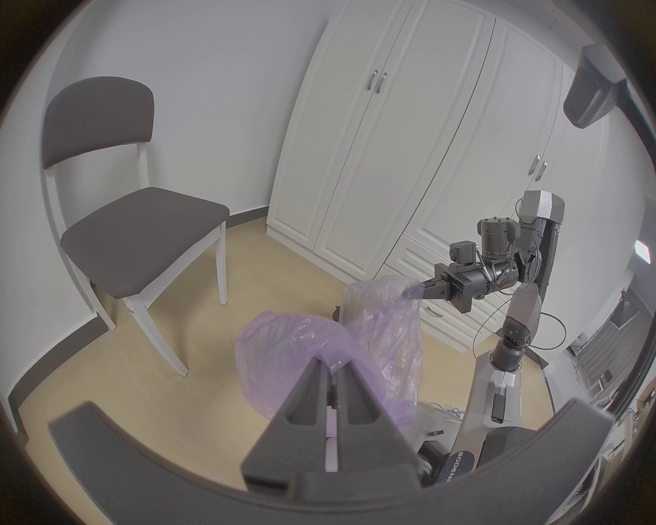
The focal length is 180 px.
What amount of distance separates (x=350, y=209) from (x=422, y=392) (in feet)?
3.135

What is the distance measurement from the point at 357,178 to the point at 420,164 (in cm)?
29.6

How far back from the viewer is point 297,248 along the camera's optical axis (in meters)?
1.153

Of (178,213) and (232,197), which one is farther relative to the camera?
(232,197)

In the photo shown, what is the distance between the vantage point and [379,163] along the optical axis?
72.1 cm

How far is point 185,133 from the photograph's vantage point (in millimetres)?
541

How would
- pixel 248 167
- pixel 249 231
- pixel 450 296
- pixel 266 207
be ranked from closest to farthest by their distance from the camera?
pixel 450 296 < pixel 248 167 < pixel 249 231 < pixel 266 207

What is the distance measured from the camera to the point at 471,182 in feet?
1.874

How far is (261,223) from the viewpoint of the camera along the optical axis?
1332 mm

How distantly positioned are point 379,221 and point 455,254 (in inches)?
24.60

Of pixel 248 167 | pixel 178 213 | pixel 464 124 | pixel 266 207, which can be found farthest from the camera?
pixel 266 207

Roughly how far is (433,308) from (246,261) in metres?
1.073

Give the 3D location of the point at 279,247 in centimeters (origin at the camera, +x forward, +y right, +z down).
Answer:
(115.8, -31.4, -10.6)

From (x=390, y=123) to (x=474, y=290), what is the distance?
76.7 cm

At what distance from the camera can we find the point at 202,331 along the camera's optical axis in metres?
0.566

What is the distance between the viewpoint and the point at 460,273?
0.241 m

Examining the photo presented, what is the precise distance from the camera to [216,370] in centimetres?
48.3

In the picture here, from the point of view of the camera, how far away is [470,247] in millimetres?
232

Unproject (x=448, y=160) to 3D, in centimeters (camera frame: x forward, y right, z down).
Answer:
(58.2, 51.0, -43.3)

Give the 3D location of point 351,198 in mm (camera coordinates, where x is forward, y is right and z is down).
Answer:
(852, 121, -328)

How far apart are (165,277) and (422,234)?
930 mm

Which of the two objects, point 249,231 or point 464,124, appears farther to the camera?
point 249,231
